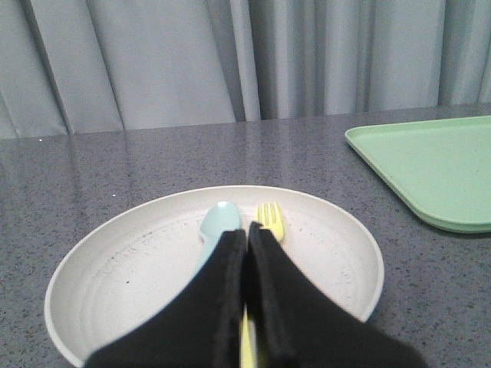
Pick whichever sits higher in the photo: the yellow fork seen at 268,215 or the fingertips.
the yellow fork seen at 268,215
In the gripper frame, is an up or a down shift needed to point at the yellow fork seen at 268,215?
down
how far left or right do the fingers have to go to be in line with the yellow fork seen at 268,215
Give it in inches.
right: 0.9
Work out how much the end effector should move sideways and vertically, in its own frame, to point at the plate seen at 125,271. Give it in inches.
left: 3.3 and down: 3.6
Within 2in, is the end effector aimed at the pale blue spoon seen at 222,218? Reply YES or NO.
NO
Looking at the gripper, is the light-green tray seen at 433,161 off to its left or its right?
right
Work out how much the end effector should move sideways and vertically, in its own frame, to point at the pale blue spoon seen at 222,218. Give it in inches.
left: 0.6 and down: 3.0
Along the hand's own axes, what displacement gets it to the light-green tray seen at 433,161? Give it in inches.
right: 8.3, down: 2.7 and forward: 11.7
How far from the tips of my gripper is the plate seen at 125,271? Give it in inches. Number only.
7.1
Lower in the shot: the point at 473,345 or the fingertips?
the point at 473,345
